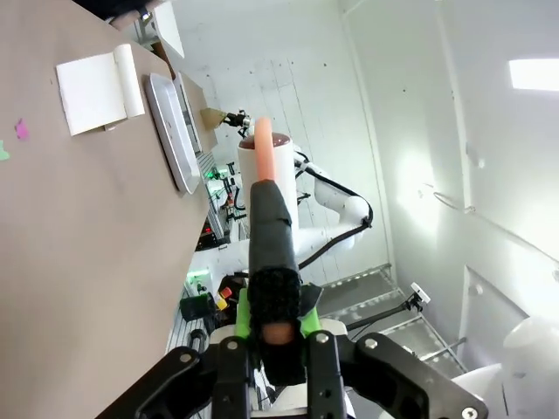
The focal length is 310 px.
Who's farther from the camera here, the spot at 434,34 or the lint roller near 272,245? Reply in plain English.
Between the spot at 434,34 and the lint roller near 272,245, the object deeper in the scene is the spot at 434,34.

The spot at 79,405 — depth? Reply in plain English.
The spot at 79,405 appears at a camera distance of 0.22 m.

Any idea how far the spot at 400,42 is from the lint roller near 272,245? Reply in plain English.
Taking depth into account, the spot at 400,42 and the lint roller near 272,245 are 3.42 m apart.

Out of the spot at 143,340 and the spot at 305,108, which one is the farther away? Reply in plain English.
Ranking the spot at 143,340 and the spot at 305,108 by depth, the farther comes out as the spot at 305,108.

